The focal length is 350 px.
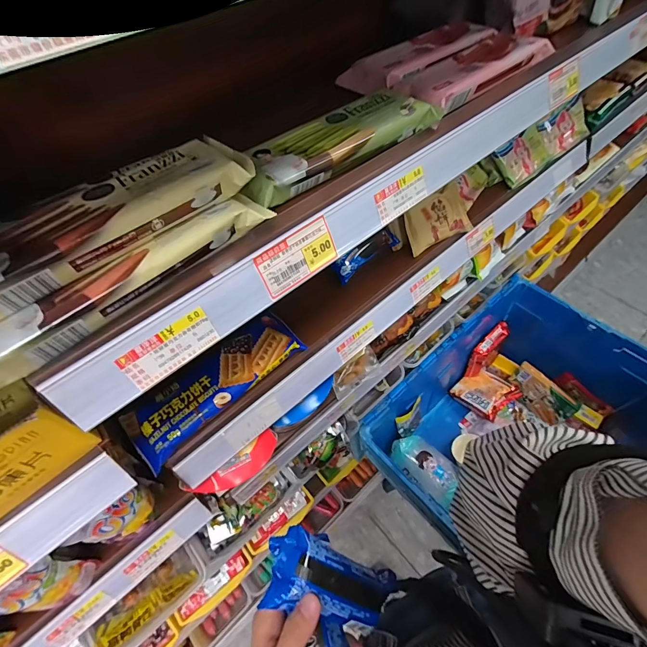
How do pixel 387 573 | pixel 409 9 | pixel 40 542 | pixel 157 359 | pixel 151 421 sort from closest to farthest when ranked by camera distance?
1. pixel 157 359
2. pixel 40 542
3. pixel 387 573
4. pixel 151 421
5. pixel 409 9

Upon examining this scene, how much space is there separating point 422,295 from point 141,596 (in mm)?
595

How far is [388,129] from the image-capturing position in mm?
310

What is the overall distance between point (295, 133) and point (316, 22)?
228 mm

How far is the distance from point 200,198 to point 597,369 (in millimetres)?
991

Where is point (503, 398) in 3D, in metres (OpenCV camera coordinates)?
(0.475, 0.199, 0.933)

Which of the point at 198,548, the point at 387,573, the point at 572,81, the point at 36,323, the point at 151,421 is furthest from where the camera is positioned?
the point at 198,548

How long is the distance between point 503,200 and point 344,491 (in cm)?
97.3

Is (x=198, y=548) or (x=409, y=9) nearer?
(x=409, y=9)

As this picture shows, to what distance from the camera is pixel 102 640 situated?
47.3 centimetres

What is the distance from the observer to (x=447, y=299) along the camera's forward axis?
2.195 ft

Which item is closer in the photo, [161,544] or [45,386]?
[45,386]

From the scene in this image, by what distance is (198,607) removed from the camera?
728 mm

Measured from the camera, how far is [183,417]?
371 mm

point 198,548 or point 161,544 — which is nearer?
point 161,544

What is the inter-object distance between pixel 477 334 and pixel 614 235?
1.571 metres

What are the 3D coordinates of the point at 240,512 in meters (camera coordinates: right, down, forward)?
(-0.141, 0.323, 0.603)

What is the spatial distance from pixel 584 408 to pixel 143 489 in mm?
998

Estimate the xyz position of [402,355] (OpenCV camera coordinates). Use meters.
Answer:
(0.145, 0.059, 0.648)

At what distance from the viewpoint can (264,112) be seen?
19.99 inches

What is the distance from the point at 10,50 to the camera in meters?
0.114

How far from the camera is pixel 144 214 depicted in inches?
8.58

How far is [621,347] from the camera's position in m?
0.783
